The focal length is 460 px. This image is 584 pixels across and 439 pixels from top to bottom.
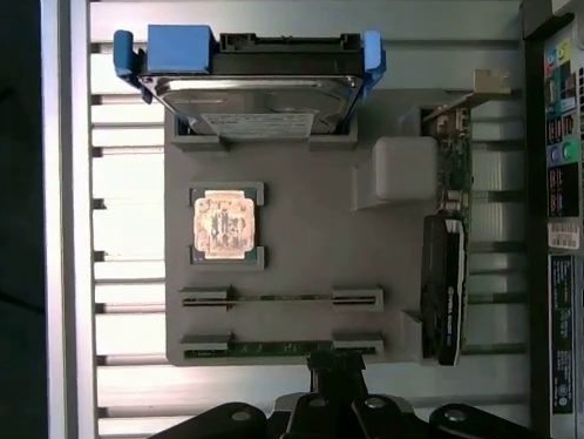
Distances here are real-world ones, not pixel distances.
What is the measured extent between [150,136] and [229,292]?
132mm

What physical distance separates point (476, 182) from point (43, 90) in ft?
1.12

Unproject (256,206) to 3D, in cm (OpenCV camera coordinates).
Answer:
(-2.6, -1.0, 33.5)

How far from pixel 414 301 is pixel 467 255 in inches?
3.23

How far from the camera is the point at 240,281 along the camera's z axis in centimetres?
34.5

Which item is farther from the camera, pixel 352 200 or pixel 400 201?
pixel 352 200

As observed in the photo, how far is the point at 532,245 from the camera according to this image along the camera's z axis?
340 millimetres

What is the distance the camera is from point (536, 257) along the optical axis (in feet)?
1.11

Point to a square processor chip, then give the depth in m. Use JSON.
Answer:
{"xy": [222, 222], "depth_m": 0.332}

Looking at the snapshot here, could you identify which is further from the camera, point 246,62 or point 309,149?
point 309,149

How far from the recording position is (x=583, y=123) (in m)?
0.29

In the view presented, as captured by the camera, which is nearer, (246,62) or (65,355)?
(246,62)

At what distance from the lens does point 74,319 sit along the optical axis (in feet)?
1.18

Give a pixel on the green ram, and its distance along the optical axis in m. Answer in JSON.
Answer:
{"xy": [280, 346], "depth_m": 0.346}

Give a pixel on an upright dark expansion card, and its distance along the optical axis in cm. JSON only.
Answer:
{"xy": [445, 278], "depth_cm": 27.4}

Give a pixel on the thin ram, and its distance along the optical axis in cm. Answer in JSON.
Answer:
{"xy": [280, 298], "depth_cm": 34.2}

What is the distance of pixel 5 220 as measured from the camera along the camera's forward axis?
3.871 feet

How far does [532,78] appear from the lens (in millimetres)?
334

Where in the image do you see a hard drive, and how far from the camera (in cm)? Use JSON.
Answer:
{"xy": [251, 92], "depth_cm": 20.7}

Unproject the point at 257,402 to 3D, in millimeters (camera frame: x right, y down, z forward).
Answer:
(-26, 139, 354)

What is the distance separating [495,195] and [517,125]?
58mm

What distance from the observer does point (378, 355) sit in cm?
32.5
